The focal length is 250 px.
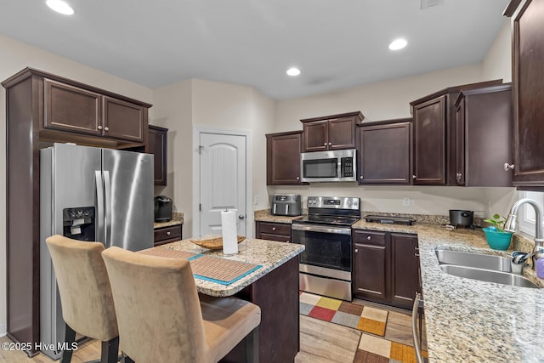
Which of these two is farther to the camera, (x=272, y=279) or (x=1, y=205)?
(x=1, y=205)

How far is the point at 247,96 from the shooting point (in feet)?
12.3

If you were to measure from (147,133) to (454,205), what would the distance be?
3.69 meters

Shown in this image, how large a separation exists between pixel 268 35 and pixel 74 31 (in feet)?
5.84

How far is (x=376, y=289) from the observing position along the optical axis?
2898 mm

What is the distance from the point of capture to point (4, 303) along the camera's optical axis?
2314 millimetres

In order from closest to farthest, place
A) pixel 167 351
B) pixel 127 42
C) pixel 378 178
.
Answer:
pixel 167 351 < pixel 127 42 < pixel 378 178

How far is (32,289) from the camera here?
6.79ft

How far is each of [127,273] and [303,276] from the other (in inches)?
103

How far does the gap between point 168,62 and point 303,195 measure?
8.57 ft

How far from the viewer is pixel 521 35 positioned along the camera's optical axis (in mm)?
1172

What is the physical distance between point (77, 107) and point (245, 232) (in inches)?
94.9

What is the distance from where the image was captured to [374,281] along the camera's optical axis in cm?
291

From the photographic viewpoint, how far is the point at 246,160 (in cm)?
376

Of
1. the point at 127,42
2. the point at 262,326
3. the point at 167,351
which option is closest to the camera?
the point at 167,351

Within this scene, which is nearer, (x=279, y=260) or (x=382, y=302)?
(x=279, y=260)

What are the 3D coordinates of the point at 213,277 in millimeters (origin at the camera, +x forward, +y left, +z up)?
(1253, 287, -473)

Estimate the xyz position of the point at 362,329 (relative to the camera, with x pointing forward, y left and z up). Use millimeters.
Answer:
(2438, -868, -1418)

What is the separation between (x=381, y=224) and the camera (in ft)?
10.1

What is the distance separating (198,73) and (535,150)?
3.27 metres

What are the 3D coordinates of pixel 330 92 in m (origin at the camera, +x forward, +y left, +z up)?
(3.91, -0.90, 1.37)

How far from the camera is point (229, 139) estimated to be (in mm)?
3641
